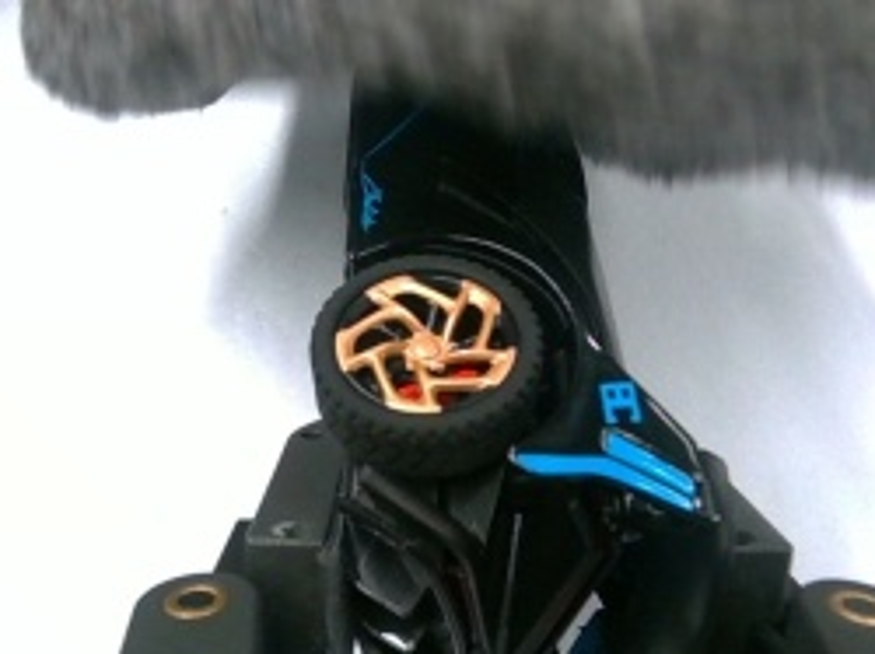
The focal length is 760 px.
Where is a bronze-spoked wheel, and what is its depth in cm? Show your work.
Position in the image: (428, 340)
Edges: (315, 383), (543, 350)
Span in the image = sqrt((543 - 315)^2 + (383 - 350)^2) = 230 px
True span: about 2.4 cm
Distance = focal length * true span / span in the image = 760 * 2.4 / 230 = 7.9 cm
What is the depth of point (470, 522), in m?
0.08
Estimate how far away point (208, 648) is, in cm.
6.2
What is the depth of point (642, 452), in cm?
7.8
